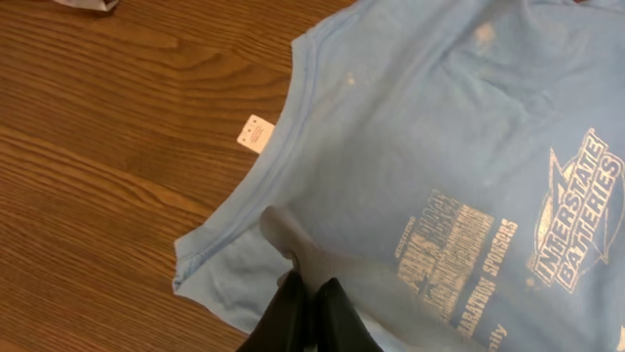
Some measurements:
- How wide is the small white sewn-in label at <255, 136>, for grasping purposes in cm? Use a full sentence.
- The small white sewn-in label at <255, 136> is roughly 2.3 cm across.
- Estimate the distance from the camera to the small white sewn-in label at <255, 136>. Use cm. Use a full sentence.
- In this image, the depth of the small white sewn-in label at <255, 136> is roughly 26.1 cm.
